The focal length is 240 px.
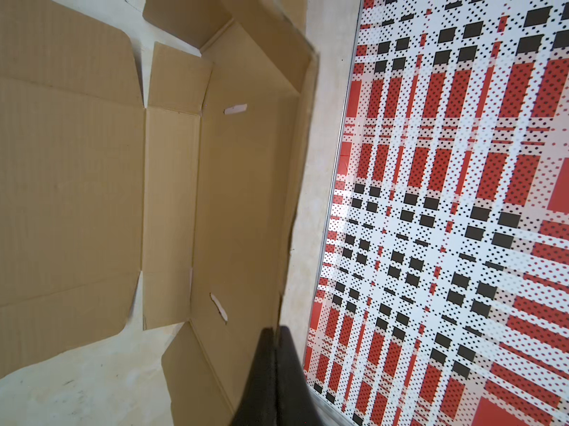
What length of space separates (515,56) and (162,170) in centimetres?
49.2

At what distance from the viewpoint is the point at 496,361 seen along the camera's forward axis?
402 millimetres

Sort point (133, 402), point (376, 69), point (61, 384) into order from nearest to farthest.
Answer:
point (61, 384) → point (133, 402) → point (376, 69)

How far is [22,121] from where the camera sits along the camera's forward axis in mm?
141

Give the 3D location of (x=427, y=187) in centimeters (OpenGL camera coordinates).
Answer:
(25.5, 4.4, -44.4)

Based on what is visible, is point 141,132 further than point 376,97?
No

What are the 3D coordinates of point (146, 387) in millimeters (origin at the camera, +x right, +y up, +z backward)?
(-155, -183, -263)

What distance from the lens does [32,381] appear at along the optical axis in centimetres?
18.1

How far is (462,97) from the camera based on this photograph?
1.304ft

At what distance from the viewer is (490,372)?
40.8 cm

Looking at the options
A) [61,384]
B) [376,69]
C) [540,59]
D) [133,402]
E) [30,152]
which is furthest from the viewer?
[376,69]

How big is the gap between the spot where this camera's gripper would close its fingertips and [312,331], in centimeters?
56.6

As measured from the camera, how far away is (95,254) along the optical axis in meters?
0.186

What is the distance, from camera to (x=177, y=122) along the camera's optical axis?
0.207 m

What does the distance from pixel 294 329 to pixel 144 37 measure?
0.503 meters

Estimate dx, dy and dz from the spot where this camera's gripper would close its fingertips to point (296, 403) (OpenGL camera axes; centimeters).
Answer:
(0.9, 0.4, 3.4)

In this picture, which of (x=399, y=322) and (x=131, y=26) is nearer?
(x=131, y=26)

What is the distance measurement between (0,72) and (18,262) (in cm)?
11.2

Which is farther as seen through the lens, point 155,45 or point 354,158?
point 354,158

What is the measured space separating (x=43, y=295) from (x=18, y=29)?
0.163 m

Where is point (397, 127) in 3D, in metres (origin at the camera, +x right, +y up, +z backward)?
(0.214, 0.153, -0.465)

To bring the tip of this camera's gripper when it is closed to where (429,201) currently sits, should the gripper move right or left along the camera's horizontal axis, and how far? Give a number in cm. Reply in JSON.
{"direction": "right", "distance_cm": 26.4}

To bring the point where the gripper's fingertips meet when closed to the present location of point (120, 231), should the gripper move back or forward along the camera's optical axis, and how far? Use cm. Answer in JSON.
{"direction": "forward", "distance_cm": 10.2}

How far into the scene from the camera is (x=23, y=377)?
176 mm

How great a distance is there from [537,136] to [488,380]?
0.360 metres

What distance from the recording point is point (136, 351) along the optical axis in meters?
0.244

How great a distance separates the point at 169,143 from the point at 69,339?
17.4cm
